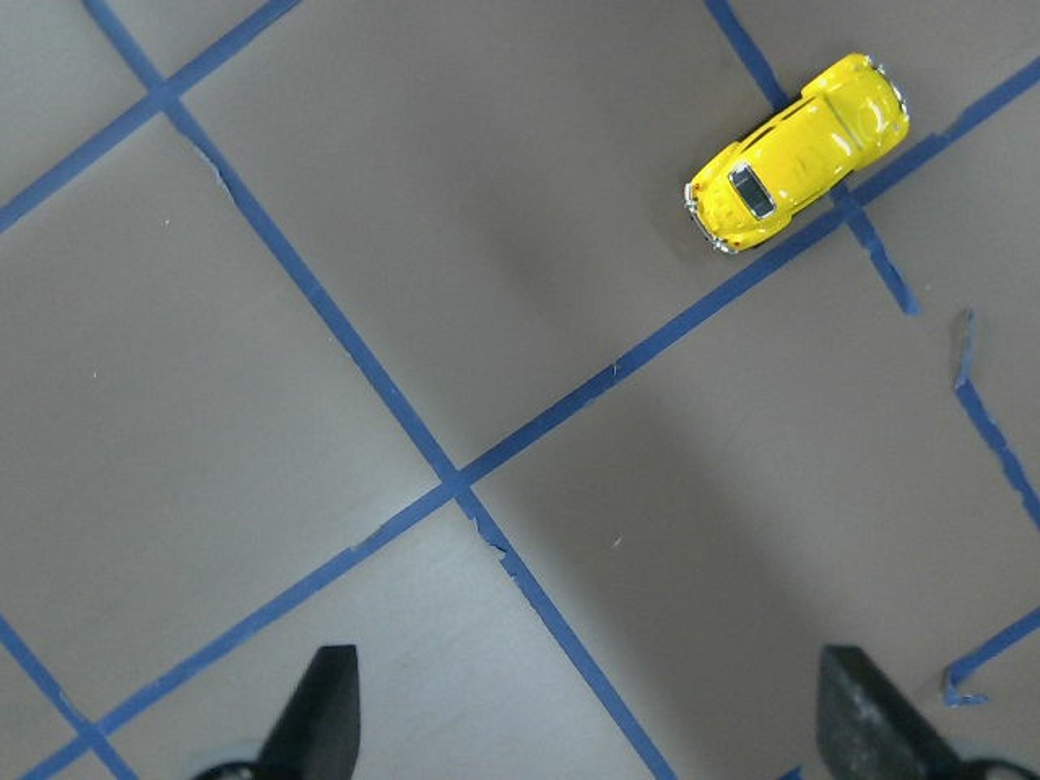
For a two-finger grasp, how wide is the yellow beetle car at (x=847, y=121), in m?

Around 0.046 m, I'd say.

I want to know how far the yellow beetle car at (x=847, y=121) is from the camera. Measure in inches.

Estimated at 14.4 in.

